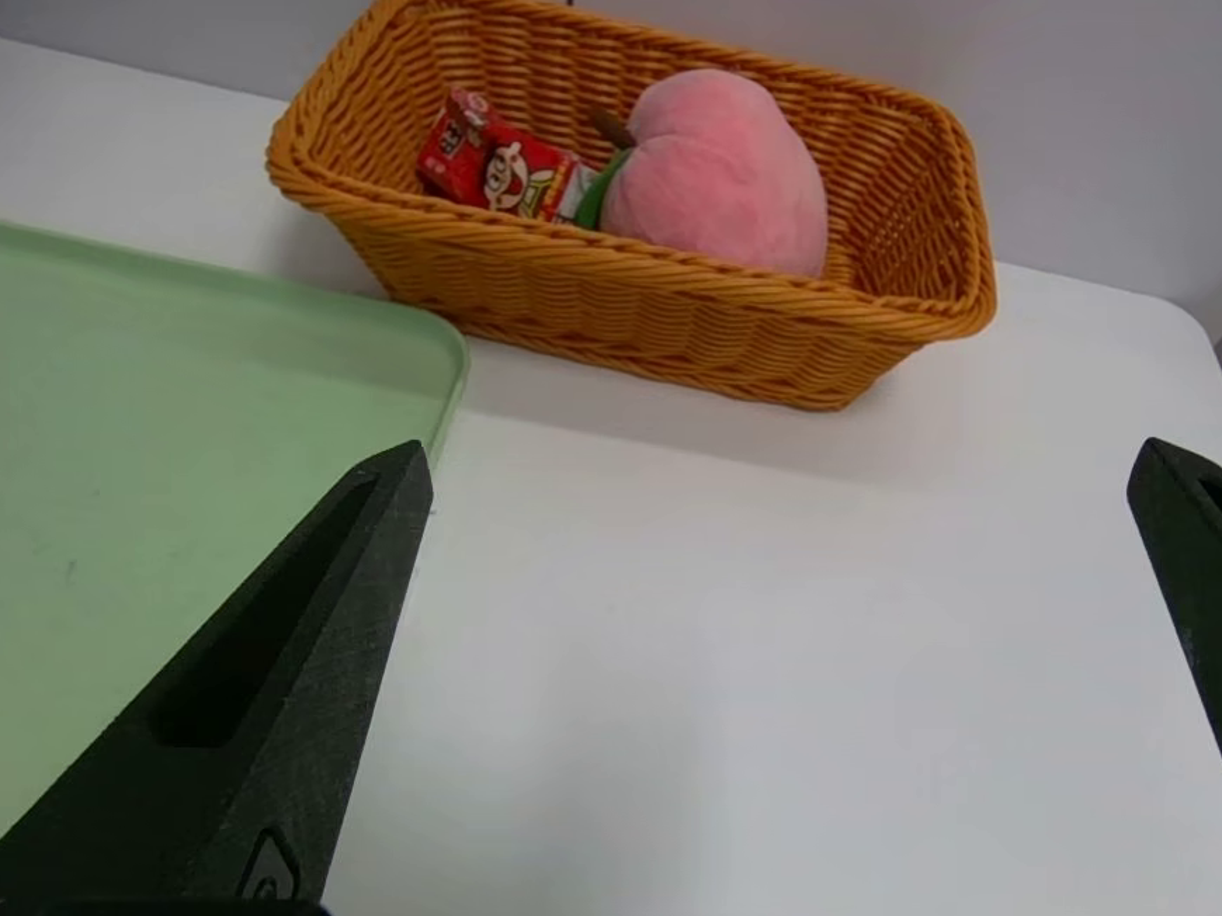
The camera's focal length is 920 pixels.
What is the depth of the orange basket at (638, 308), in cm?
36.4
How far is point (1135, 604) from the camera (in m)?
0.395
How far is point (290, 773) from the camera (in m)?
0.076
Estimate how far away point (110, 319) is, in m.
0.383
